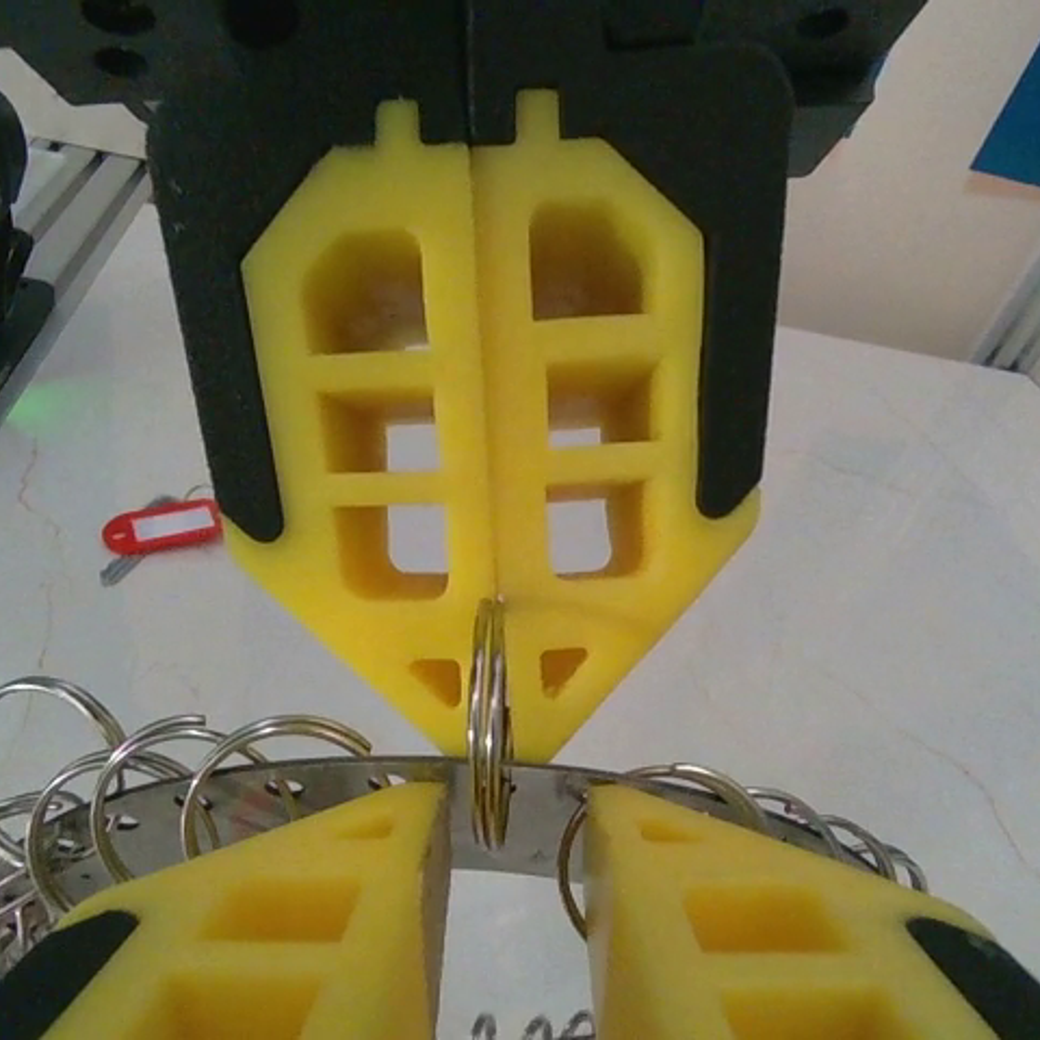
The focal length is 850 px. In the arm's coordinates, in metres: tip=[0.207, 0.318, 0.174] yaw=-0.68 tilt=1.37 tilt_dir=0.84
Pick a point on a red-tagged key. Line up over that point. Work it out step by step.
Red-tagged key: pixel (174, 525)
Spot straight below the gripper: (517, 824)
Gap right in the picture ~ -0.098 m
Gap up in the picture ~ 0.207 m
Picture right, in the arm's axes = (cos(yaw), sin(yaw)) = (cos(-0.68), sin(-0.68)) = (0.778, -0.629)
Picture up, in the arm's axes = (-sin(yaw), cos(yaw)) = (0.629, 0.778)
Move = gap right * picture right + gap up * picture up = -0.098 * (0.778, -0.629) + 0.207 * (0.629, 0.778) = (0.054, 0.223) m
New position = tip + move = (0.207, 0.318) + (0.054, 0.223) = (0.261, 0.541) m
Length of the move = sqrt(0.054**2 + 0.223**2) = 0.229 m
Lined up before moving (within 0.02 m)? 0.229 >= 0.02, so no
